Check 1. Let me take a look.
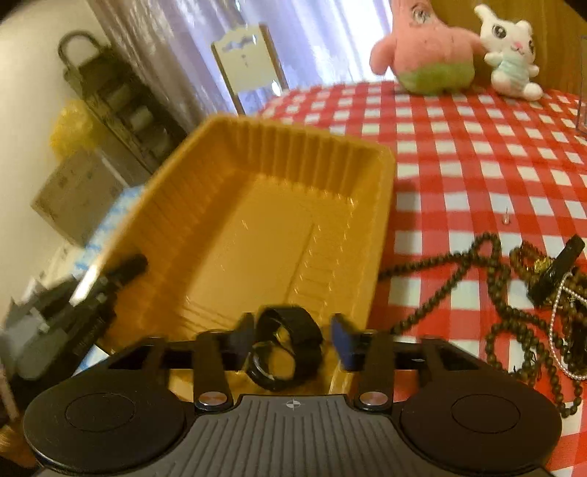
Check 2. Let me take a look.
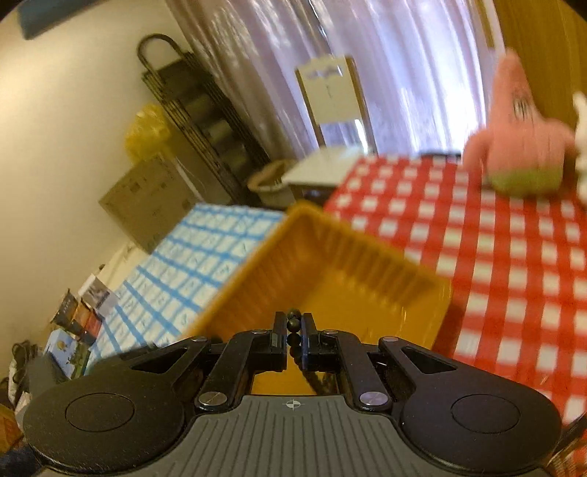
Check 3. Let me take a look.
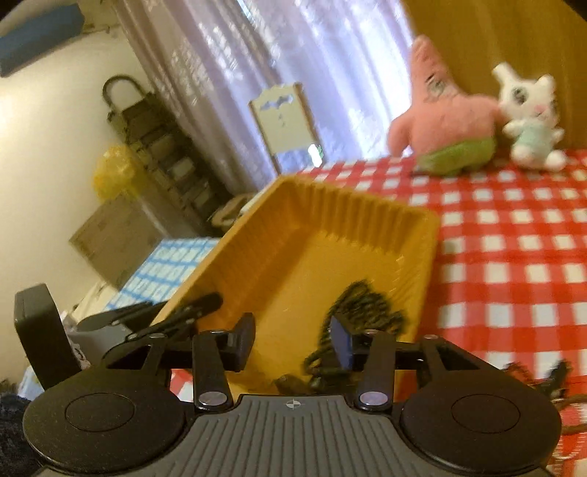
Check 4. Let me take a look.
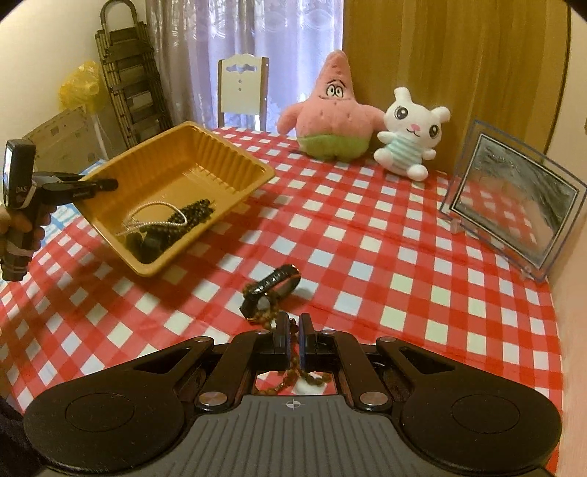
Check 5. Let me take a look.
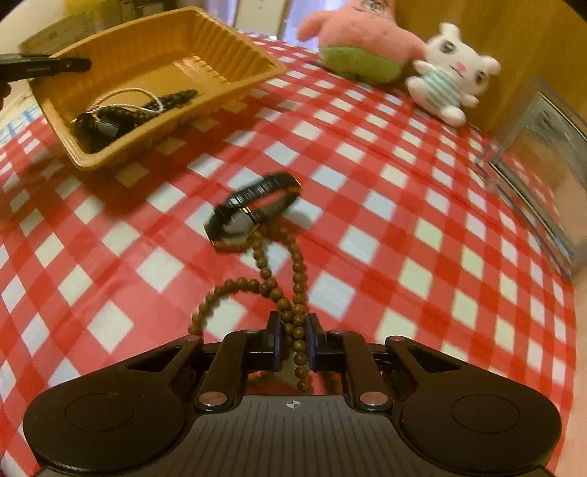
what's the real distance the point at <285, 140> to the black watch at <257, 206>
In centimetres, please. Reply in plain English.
Looks like 11.9 centimetres.
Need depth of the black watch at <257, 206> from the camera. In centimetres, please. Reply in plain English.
Looks like 18.6 centimetres.
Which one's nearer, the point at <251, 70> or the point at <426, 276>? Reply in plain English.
The point at <426, 276> is closer.
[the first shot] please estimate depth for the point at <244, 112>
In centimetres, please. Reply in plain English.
The camera is 148.9 centimetres from the point at <244, 112>.
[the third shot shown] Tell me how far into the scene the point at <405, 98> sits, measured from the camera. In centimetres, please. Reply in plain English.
Close to 107.8 centimetres.
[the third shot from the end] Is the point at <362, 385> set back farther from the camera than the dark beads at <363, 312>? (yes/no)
no
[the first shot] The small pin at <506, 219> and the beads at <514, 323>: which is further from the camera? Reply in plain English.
The small pin, it's more distant.
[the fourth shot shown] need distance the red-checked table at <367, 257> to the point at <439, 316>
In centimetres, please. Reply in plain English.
Around 12.0 centimetres.
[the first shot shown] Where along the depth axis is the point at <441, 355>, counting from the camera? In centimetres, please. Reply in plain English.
It's 7.5 centimetres away.
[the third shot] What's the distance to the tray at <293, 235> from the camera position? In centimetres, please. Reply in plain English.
The depth is 35.9 centimetres.
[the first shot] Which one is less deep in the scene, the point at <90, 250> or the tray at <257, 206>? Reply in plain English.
The closer one is the tray at <257, 206>.
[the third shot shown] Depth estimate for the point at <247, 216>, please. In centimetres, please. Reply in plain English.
The point at <247, 216> sits about 30.1 centimetres away.
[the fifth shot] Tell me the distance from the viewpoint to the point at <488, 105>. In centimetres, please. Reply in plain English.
Close to 36.0 centimetres.
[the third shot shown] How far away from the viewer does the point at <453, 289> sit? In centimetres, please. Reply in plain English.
About 25.5 centimetres from the camera.
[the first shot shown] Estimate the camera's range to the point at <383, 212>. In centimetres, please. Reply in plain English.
I'd estimate 19.3 centimetres.
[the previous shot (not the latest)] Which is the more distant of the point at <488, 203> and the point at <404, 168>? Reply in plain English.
The point at <404, 168> sits farther back.
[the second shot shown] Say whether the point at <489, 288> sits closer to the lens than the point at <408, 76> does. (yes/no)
yes
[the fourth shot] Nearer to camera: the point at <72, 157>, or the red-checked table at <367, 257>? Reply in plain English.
That's the red-checked table at <367, 257>.
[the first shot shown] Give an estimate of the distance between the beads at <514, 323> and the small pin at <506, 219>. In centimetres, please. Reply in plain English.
I'd say 11.1 centimetres.
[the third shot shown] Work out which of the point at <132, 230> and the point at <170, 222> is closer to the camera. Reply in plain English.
Closer: the point at <132, 230>
